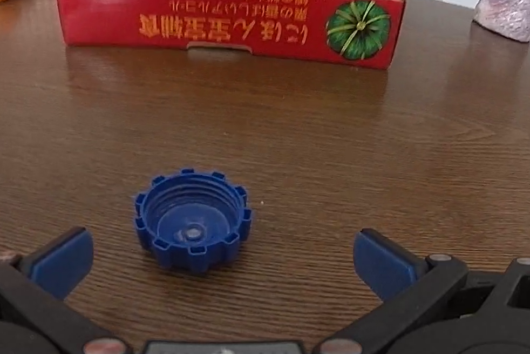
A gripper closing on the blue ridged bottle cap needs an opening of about 5 centimeters.
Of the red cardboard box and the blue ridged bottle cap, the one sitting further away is the red cardboard box.
